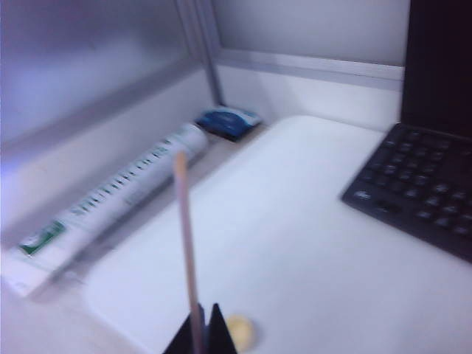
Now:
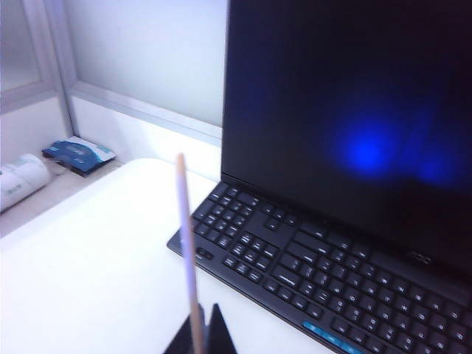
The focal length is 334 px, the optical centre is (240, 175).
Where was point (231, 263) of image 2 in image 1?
[427, 216]
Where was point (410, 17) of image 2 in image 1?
out of view
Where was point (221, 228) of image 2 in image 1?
[406, 177]
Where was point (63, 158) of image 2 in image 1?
[216, 126]
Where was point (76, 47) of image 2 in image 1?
[218, 13]
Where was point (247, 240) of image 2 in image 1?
[444, 189]
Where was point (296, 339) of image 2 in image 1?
out of view
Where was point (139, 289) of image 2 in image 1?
[322, 243]
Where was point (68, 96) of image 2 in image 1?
[213, 66]
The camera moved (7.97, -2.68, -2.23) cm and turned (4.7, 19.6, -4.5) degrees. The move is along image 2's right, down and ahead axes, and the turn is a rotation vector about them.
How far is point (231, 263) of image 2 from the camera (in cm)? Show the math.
Match in image 1: (427, 216)
Lens distortion: small
Corrected for the turn = (427, 216) rotated by (-4.7, -19.6, 4.5) degrees = (294, 247)
Parallax in x = 294 - 231 = 63 px
Pixels from centre = 294 - 240 = 54 px
Depth = (focal length * move right - pixels from centre * move ahead) / parallax = (334 * 7.97 - 54 * (-2.23)) / 63 = (2661.98 - (-120.42)) / 63 = 2782.4 / 63 = 44.2 cm
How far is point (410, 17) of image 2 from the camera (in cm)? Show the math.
Match in image 1: out of view, so can't triangulate
Depth by eye ~ 29.1 cm
